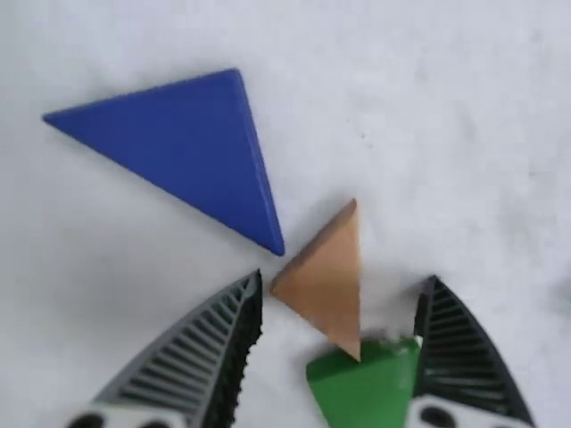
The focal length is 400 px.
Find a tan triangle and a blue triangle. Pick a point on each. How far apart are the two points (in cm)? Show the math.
Tan triangle: at (318, 283), depth ~ 10.6 cm
Blue triangle: at (183, 134), depth ~ 9.0 cm
Gap across the image ~ 4.8 cm
Depth gap = 10.6 - 9.0 = 1.6 cm
Distance = sqrt(gap across the image**2 + depth gap**2) = sqrt(4.8**2 + 1.6**2) = 5.1 cm
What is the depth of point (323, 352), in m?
0.12
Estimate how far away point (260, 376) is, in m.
0.13
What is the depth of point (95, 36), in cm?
9.1
